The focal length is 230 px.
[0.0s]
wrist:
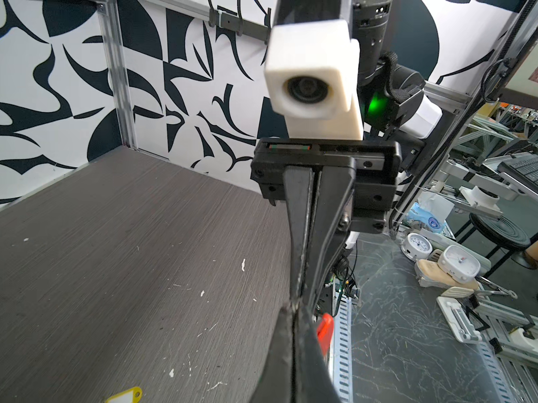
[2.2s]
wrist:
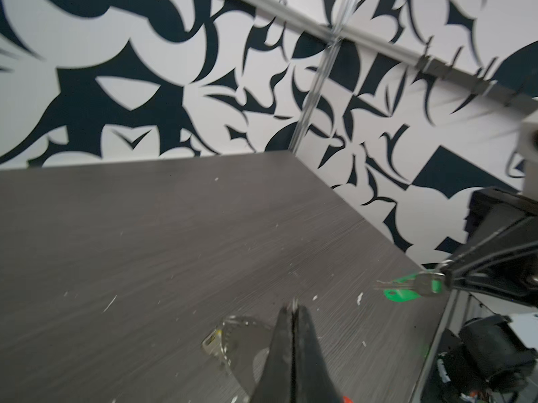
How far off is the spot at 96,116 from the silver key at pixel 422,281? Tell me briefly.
Approximately 657 millimeters.

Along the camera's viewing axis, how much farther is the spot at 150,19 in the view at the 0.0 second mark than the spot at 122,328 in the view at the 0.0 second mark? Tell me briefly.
It's 213 millimeters farther away.

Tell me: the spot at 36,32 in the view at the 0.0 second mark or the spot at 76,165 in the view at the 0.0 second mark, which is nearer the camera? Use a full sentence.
The spot at 36,32 in the view at the 0.0 second mark sits closer.

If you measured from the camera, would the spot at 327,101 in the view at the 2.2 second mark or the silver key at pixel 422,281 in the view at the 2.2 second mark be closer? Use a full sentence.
The silver key at pixel 422,281 in the view at the 2.2 second mark is nearer.

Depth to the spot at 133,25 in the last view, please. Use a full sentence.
The camera is 473 millimeters from the spot at 133,25 in the last view.

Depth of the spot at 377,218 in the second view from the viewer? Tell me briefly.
Approximately 773 millimeters.

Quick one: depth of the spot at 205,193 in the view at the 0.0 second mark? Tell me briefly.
It's roughly 759 millimeters from the lens.

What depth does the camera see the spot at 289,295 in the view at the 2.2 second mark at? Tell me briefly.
444 millimeters.

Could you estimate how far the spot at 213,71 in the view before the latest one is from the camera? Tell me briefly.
About 690 millimeters.

